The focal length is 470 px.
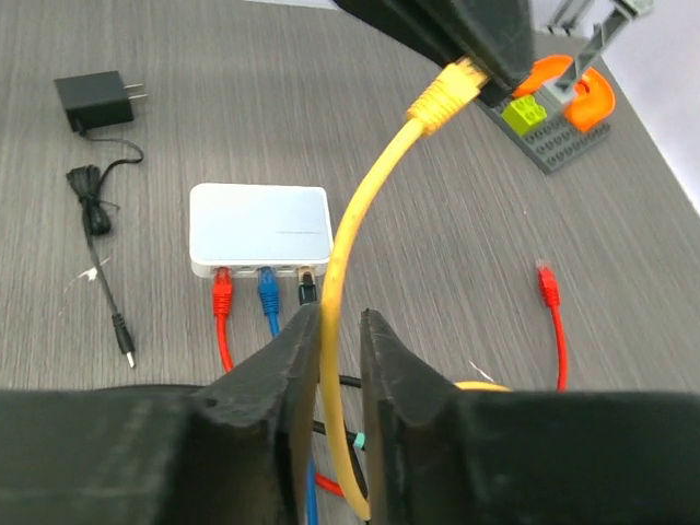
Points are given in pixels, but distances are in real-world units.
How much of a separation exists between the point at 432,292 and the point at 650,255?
25.1cm

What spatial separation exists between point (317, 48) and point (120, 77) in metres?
0.197

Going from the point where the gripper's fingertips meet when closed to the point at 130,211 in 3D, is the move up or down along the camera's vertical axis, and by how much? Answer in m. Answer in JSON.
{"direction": "up", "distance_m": 0.056}

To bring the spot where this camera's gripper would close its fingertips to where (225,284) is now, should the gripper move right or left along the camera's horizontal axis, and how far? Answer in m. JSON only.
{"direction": "left", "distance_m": 0.083}

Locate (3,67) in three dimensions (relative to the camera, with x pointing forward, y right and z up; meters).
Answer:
(0.390, -0.289, 0.163)

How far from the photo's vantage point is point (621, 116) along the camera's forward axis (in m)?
0.579

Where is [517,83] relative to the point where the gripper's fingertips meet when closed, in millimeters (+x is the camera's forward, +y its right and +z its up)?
(3, 58, 75)

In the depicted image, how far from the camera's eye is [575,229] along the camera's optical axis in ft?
1.521

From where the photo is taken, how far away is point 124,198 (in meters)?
0.359

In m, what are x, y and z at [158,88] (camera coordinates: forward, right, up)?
(0.420, -0.171, 0.156)

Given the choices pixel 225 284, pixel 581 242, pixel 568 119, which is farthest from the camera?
pixel 568 119

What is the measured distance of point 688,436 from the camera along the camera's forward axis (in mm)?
33

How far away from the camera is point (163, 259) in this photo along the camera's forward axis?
1.126 ft

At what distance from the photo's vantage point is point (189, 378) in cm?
30.9

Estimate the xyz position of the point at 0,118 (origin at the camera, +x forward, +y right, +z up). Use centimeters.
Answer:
(36.6, -27.4, 11.3)

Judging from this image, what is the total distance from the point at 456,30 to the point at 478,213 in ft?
0.997

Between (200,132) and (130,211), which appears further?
(200,132)

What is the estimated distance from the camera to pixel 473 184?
1.504 feet

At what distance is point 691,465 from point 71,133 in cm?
43.8

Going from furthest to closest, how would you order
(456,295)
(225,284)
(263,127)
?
(263,127), (456,295), (225,284)

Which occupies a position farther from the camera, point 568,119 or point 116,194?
point 568,119

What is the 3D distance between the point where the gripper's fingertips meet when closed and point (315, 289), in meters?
0.203

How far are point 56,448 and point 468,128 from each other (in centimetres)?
50.9

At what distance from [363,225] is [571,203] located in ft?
0.750

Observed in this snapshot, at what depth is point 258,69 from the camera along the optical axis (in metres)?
0.462

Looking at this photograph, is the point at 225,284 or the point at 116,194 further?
the point at 116,194

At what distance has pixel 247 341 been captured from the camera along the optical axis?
330 millimetres
